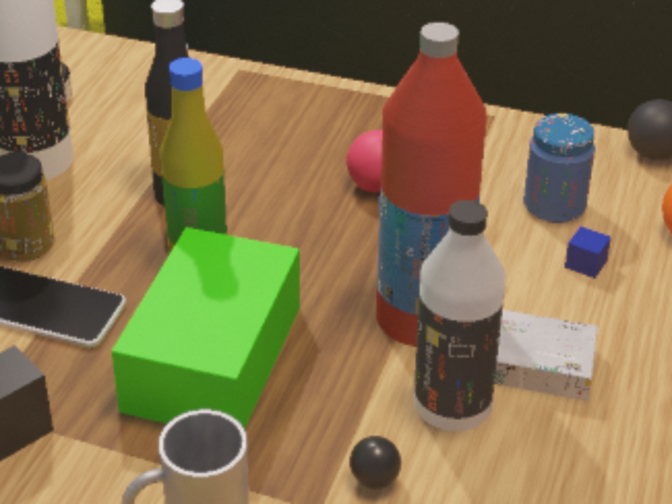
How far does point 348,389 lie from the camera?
3.906ft

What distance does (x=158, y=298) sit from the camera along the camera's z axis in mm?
1168

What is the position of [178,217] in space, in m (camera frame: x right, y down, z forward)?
(-0.152, -0.033, 1.256)

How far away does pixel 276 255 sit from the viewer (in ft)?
3.994

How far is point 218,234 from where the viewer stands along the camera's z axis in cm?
124.0

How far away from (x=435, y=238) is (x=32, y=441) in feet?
1.283

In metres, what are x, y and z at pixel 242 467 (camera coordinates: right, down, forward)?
(-0.070, 0.161, 0.993)

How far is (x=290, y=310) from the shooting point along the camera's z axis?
4.055 feet

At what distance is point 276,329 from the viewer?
119.4cm

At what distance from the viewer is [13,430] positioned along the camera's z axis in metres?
1.108

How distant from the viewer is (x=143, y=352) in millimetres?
1115

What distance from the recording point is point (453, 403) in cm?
113.4

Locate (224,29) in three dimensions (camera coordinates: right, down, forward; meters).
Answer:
(-0.163, -0.323, 1.886)
